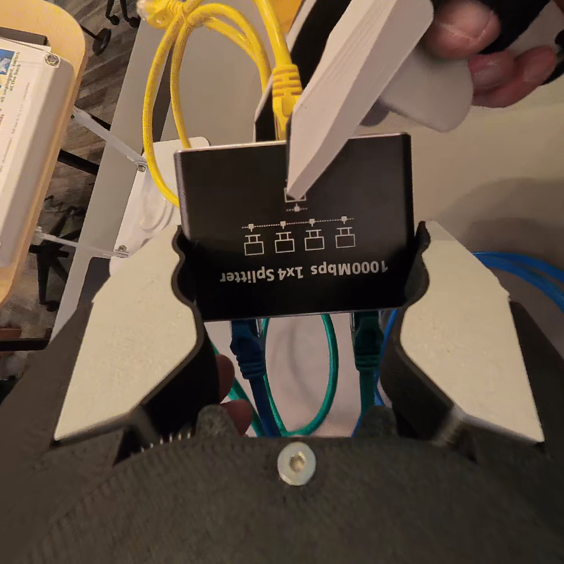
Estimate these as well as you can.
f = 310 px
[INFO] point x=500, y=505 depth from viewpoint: 0.047 meters
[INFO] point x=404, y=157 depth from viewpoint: 0.105 meters
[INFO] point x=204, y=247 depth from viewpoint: 0.115 meters
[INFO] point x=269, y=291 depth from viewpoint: 0.116 meters
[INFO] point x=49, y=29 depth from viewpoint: 0.313 meters
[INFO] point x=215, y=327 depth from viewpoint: 0.369 meters
